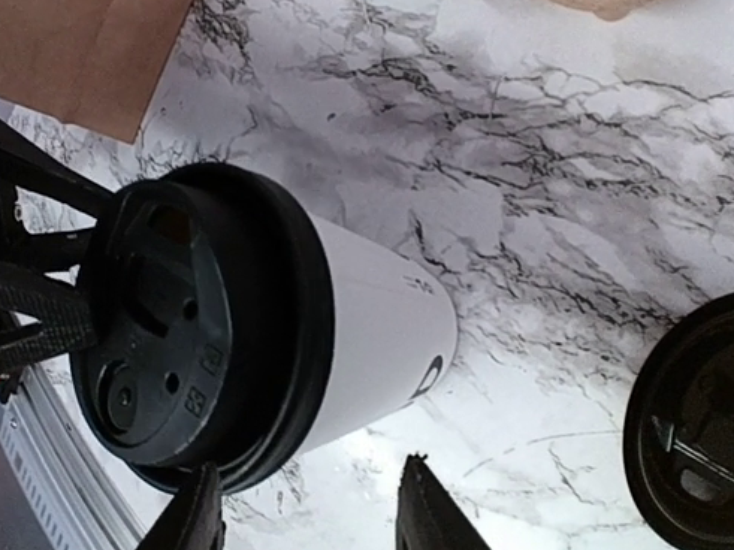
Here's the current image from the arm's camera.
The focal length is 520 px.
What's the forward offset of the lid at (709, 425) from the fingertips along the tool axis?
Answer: It's 0.026 metres.
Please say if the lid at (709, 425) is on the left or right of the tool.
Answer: Pretty sure it's right.
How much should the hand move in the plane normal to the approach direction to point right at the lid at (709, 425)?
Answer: Move 0.141 metres right and 0.032 metres down.
